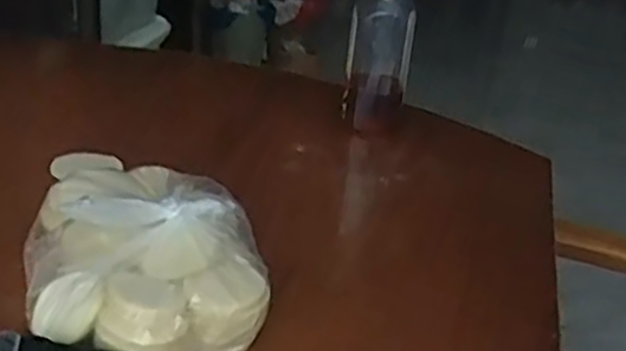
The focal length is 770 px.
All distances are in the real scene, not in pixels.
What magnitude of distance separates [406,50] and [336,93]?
9.6cm

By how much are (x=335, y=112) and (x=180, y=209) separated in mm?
341

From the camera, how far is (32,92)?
4.375 ft

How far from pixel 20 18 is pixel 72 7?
15.7 centimetres

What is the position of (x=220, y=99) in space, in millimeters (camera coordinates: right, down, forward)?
(-90, -74, 757)

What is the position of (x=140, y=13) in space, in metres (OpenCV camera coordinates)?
(-0.396, -0.373, 1.778)

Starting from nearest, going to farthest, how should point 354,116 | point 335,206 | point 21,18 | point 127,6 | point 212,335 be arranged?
point 212,335 < point 335,206 < point 354,116 < point 21,18 < point 127,6

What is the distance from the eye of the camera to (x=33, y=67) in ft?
4.355

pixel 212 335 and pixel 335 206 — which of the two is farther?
pixel 335 206

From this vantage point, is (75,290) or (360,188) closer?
(75,290)

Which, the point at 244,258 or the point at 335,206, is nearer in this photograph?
the point at 244,258

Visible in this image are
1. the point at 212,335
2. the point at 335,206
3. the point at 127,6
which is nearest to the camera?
the point at 212,335

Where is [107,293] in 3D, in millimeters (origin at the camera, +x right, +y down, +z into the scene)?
(-119, 69, 460)

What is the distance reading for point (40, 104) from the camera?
4.419 feet

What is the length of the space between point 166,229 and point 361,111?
347 millimetres

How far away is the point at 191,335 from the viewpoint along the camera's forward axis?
463 millimetres

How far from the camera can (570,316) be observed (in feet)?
6.494

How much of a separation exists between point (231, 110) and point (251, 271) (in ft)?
0.980

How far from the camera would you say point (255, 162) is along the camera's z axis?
0.719 meters

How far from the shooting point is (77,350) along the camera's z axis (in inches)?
17.48

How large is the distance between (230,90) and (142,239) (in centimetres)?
29.9

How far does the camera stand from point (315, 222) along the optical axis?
28.00 inches

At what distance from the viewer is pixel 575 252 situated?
0.978 meters
